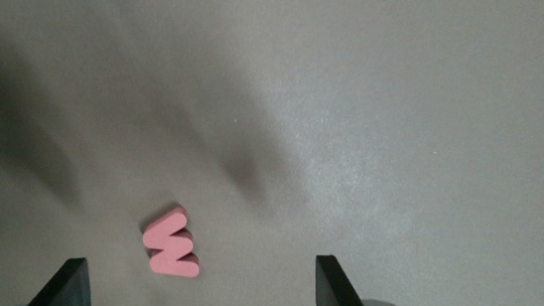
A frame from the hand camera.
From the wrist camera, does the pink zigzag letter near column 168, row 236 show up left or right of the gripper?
left

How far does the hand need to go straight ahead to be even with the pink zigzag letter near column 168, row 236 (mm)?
28 mm

